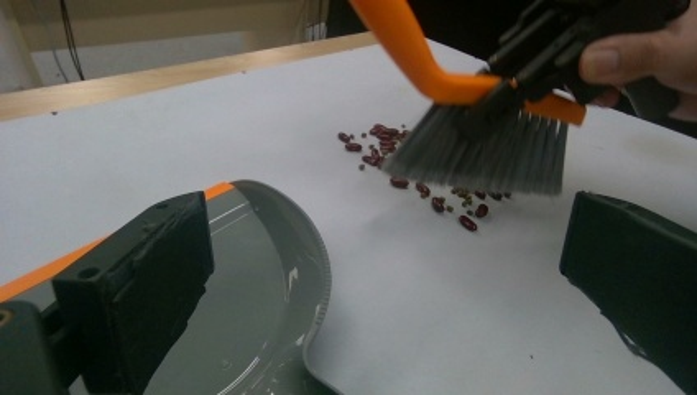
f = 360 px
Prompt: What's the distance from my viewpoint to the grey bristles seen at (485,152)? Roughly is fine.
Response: Around 25 cm

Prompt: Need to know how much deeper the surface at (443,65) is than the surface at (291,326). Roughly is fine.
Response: Around 39 cm

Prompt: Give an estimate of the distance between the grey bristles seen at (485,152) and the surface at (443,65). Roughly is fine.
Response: Around 38 cm

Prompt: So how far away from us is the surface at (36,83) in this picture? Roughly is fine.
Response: Around 124 cm

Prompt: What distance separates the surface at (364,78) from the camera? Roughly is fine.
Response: Around 49 cm

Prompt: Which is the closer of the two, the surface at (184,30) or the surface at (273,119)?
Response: The surface at (273,119)

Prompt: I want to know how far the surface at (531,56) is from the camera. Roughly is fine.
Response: Around 23 cm

